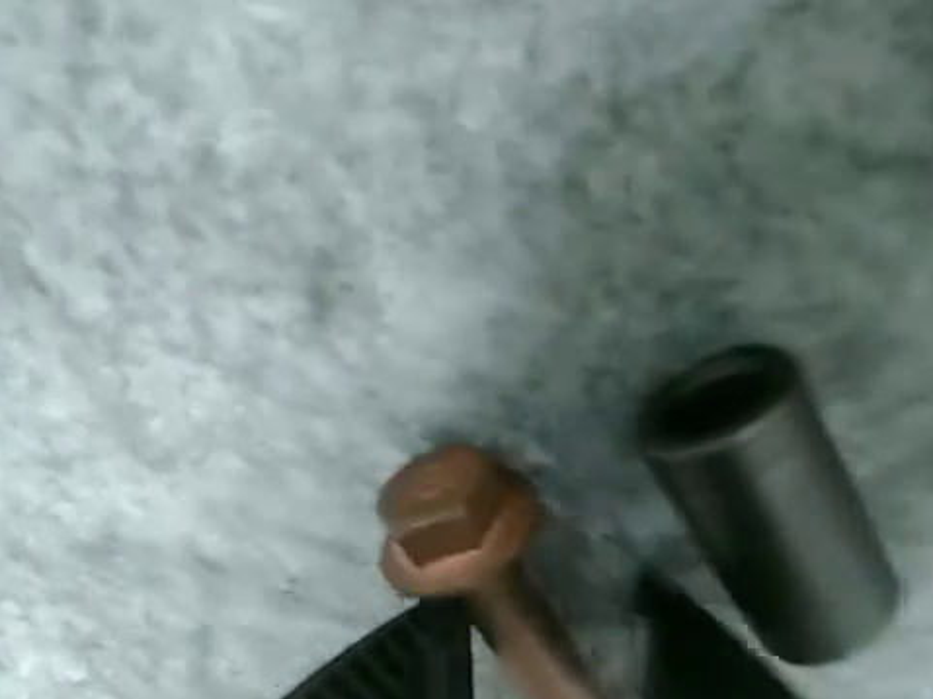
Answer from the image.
The loose sleeve width? Report lengths in cm. Format: JSON Answer: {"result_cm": 1.7}
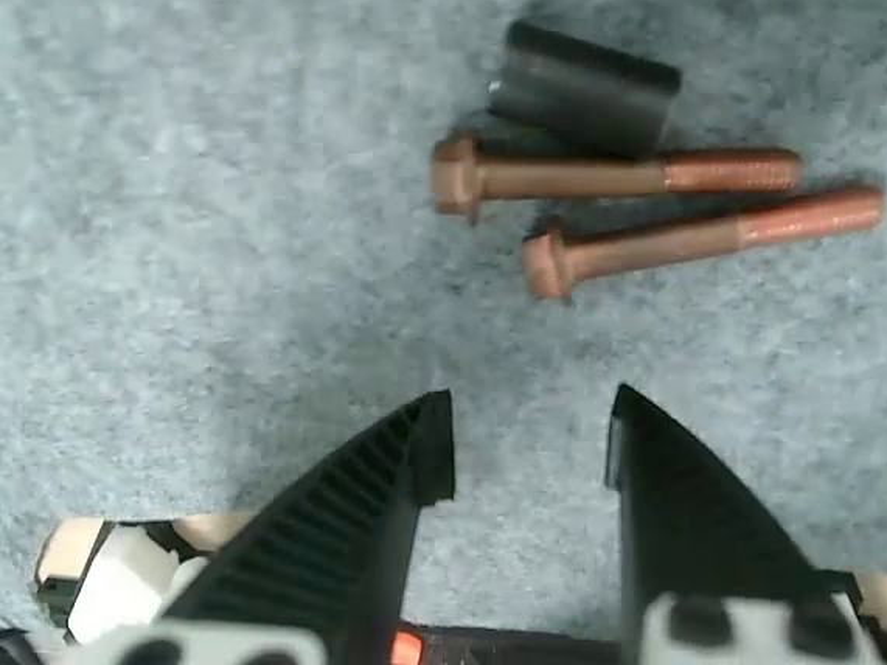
The short sleeve width? Report lengths in cm. Format: JSON Answer: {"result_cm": 1.8}
